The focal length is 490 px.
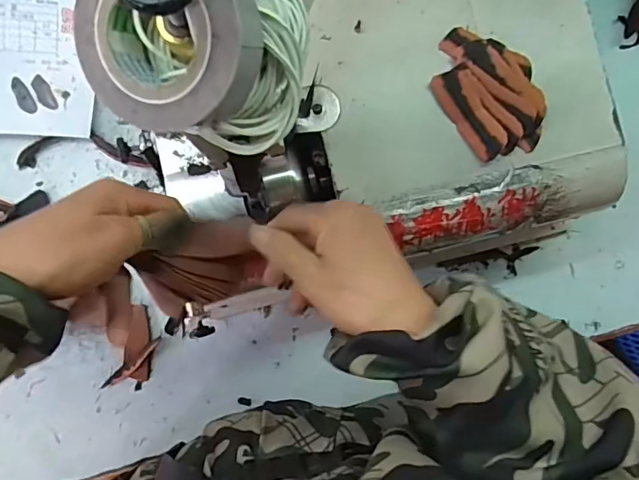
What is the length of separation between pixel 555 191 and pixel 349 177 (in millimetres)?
157

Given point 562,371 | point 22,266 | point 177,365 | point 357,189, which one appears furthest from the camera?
point 177,365

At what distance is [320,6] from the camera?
364 mm

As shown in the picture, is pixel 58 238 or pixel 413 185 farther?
pixel 413 185

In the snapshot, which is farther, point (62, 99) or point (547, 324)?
point (62, 99)

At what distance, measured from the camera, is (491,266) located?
1.657 feet

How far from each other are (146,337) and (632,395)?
41.2 cm

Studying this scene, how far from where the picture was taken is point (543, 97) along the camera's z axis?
0.364m

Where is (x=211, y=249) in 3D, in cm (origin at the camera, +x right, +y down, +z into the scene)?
(-7.1, 0.6, 33.3)

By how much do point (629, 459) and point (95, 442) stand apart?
0.457m

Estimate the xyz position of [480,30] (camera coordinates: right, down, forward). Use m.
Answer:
(0.123, -0.160, 0.370)

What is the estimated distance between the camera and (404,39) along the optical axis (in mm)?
368

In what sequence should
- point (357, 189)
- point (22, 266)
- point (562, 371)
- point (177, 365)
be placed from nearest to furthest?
1. point (22, 266)
2. point (562, 371)
3. point (357, 189)
4. point (177, 365)

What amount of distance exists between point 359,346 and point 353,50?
221 mm

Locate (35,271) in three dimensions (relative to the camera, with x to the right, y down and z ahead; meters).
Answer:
(-0.138, 0.015, 0.246)

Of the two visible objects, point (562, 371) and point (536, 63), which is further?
point (536, 63)

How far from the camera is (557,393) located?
0.931ft

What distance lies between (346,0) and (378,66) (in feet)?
0.179

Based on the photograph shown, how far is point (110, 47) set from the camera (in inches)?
6.50

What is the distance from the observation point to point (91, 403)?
49.4 centimetres

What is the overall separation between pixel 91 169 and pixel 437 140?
35.1cm

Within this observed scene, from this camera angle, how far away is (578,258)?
50.5cm

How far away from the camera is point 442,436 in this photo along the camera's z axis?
27.7 cm
